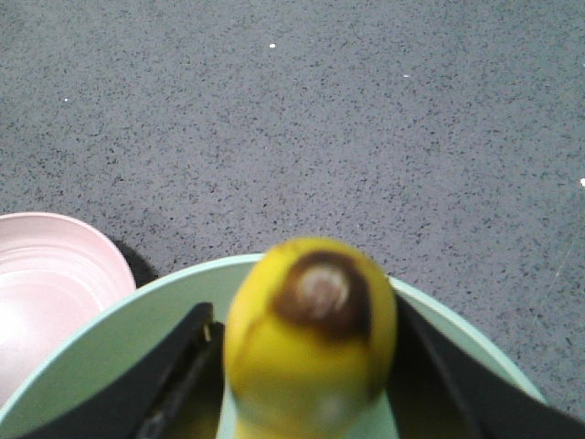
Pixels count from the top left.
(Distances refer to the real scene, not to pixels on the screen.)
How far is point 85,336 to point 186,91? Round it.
Roughly 27 centimetres.
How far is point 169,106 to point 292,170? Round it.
Roughly 13 centimetres.
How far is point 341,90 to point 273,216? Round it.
Roughly 13 centimetres.
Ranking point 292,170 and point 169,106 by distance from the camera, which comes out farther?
Point 169,106.
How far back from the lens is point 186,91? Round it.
Roughly 40 centimetres.
